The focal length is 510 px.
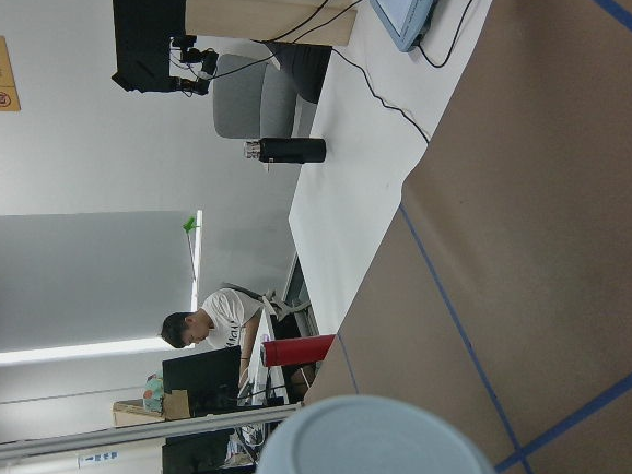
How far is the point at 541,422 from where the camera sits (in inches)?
21.48

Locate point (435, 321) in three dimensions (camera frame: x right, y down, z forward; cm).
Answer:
(17.3, 12.3, 73.7)

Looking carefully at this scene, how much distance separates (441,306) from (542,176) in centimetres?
25.8

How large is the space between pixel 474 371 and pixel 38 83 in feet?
8.488

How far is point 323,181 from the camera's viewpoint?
4.790ft

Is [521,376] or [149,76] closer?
[521,376]

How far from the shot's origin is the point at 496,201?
59.8cm

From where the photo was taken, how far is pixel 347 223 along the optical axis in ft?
4.281

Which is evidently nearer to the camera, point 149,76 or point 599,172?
point 599,172

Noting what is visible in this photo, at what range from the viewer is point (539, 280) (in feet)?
1.770

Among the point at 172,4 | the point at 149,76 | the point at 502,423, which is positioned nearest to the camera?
the point at 502,423

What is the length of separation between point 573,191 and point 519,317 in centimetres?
15.6

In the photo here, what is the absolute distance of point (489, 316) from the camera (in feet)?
2.036

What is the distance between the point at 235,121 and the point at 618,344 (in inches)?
94.34

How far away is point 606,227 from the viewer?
1.510 ft

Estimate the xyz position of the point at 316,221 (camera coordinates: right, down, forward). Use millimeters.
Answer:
(1, -48, 1535)

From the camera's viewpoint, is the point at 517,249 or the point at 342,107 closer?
the point at 517,249

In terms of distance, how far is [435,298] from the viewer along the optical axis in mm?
734

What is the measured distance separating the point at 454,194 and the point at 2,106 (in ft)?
8.604

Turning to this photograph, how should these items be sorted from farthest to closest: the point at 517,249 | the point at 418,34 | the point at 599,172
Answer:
1. the point at 418,34
2. the point at 517,249
3. the point at 599,172

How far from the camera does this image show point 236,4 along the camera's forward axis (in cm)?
112.1

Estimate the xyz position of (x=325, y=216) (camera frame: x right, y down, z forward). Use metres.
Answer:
(0.027, -0.059, 1.461)

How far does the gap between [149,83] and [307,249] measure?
69.5 cm
